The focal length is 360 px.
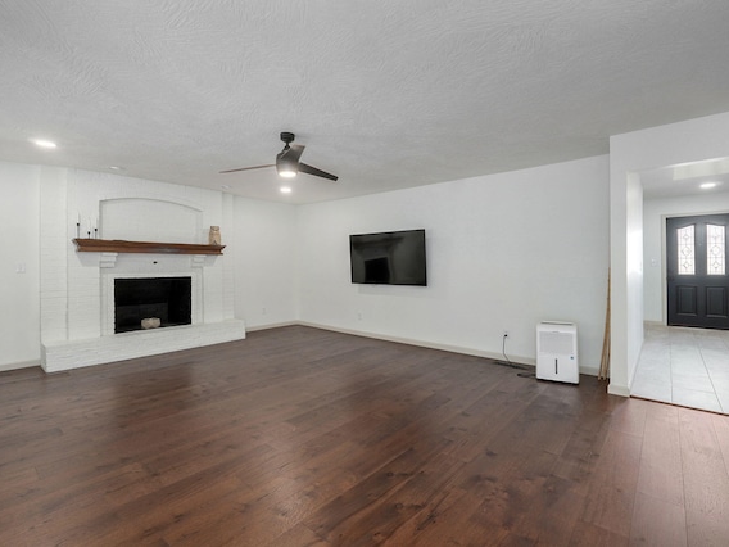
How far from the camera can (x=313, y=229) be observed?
7.58 metres

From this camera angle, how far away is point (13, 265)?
14.7ft

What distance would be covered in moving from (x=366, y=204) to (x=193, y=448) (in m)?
4.96

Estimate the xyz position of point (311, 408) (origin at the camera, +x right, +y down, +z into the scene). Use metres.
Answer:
(-0.50, 1.26, 3.34)

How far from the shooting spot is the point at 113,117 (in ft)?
9.93

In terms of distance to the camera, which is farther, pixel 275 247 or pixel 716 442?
pixel 275 247

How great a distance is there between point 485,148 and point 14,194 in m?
5.83

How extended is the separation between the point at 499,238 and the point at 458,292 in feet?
3.24

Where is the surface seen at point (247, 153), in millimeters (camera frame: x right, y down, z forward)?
(-1335, -1359, 4052)

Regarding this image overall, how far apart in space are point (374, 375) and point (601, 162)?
12.0ft

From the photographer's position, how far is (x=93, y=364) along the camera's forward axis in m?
4.71

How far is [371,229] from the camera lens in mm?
6585

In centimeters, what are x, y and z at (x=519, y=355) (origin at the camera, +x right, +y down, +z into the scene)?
(208, 110, 494)

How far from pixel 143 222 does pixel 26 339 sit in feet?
7.07

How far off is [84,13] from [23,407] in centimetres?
348

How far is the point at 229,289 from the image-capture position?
6596 millimetres

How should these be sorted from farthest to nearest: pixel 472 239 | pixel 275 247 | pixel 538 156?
pixel 275 247 → pixel 472 239 → pixel 538 156

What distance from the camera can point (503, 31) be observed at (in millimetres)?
1989

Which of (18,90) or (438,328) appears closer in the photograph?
(18,90)

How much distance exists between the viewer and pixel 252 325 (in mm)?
7132

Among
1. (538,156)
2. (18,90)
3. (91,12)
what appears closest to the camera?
(91,12)

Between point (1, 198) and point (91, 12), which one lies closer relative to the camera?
point (91, 12)

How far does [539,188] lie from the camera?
4745mm
